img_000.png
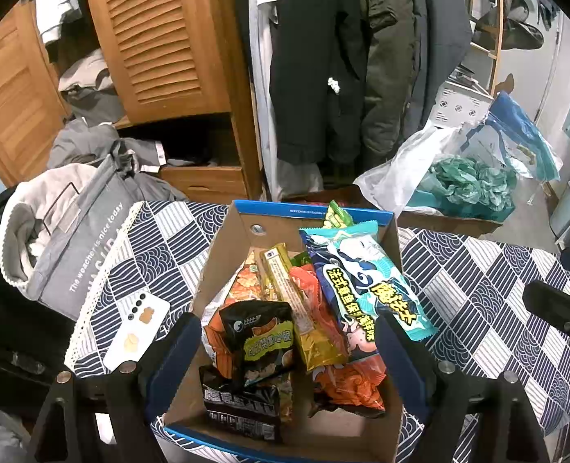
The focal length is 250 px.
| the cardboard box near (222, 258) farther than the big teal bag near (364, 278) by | 9 cm. |
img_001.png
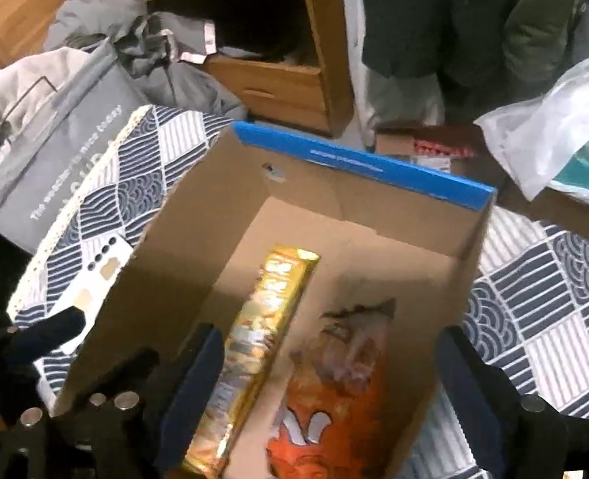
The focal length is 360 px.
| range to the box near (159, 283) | 28 cm. |
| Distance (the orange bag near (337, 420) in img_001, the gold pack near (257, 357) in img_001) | 9 cm. |
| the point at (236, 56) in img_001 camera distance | 84 cm. |
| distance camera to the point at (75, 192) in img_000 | 37 cm. |
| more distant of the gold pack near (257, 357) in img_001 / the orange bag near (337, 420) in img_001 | The gold pack. |
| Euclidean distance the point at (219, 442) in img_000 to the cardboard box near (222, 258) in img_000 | 23 cm. |
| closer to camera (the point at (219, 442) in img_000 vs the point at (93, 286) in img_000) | The point at (219, 442) in img_000. |
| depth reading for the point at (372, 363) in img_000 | 19 cm. |
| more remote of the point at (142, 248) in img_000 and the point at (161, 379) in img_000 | The point at (142, 248) in img_000. |
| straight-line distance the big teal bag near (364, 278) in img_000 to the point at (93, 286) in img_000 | 48 cm. |
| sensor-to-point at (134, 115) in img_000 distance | 65 cm. |
